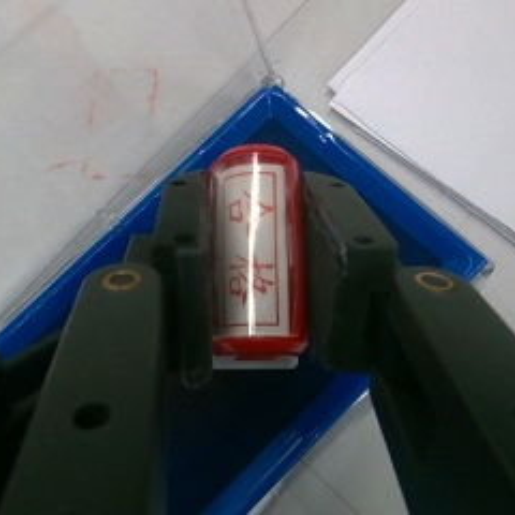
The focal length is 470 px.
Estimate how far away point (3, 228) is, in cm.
16.1
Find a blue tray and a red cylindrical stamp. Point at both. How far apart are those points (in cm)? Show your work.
Blue tray: at (247, 423), depth: about 12.4 cm
Red cylindrical stamp: at (254, 174), depth: about 10.8 cm
Difference across the image: about 6.3 cm
Depth difference = 12.4 - 10.8 = 1.6 cm
Straight-line distance = sqrt(difference across the image^2 + depth difference^2) = sqrt(6.3^2 + 1.6^2) = 6.5 cm
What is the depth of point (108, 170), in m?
0.16
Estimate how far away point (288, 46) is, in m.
0.17
